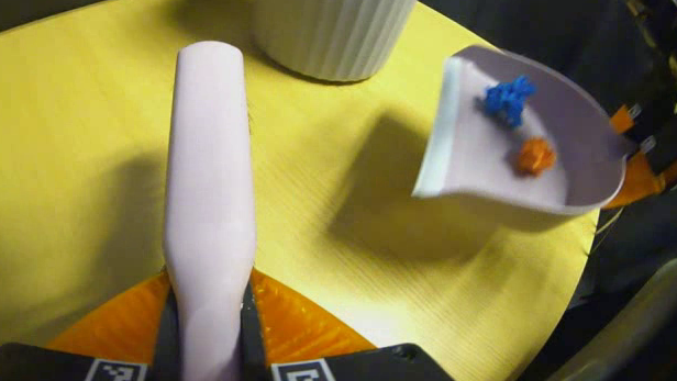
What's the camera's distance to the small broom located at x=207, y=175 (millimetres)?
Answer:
About 118 mm
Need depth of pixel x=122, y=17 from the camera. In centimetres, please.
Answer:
About 29.9 cm
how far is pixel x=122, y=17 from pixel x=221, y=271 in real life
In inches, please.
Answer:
About 14.9 in
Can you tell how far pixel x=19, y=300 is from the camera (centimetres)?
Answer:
About 14.2 cm
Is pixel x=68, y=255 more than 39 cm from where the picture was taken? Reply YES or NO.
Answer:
NO
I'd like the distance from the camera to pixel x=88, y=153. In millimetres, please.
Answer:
About 209 mm
